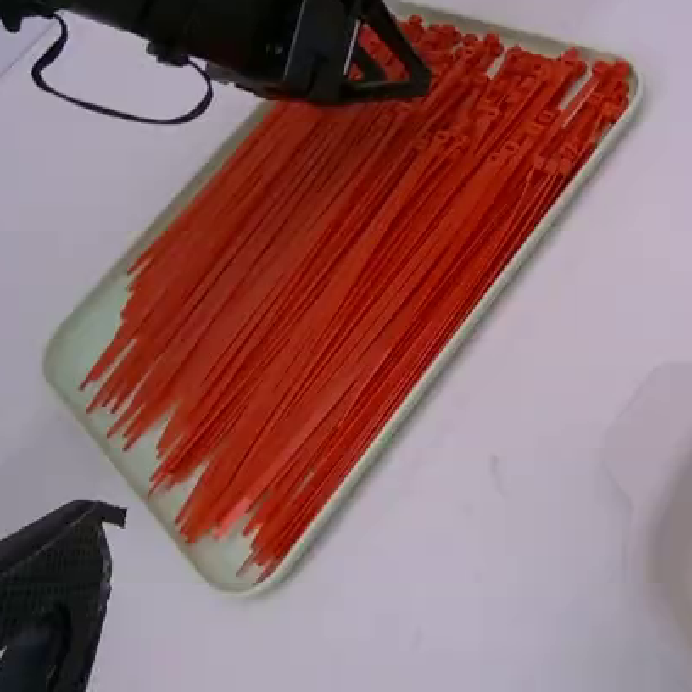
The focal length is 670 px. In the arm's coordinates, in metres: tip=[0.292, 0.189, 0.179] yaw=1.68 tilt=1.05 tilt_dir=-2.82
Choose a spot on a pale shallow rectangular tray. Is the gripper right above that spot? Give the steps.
Pale shallow rectangular tray: pixel (72, 362)
Spot straight below the gripper: (620, 647)
Gap right in the picture ≈ -0.339 m
Gap up in the picture ≈ 0.180 m
Picture right, in the arm's axes = (cos(yaw), sin(yaw)) = (cos(1.68), sin(1.68)) = (-0.109, 0.994)
Picture up, in the arm's axes = (-sin(yaw), cos(yaw)) = (-0.994, -0.109)
Move = gap right × picture right + gap up × picture up = -0.339 × (-0.109, 0.994) + 0.180 × (-0.994, -0.109) = (-0.142, -0.357) m
Goal = tip + move = (0.292, 0.189) + (-0.142, -0.357) = (0.150, -0.168) m
Length of the move = √((-0.142)² + (-0.357)²) = 0.384 m
Lined up (within 0.02 m)? 0.384 ≥ 0.02, so no
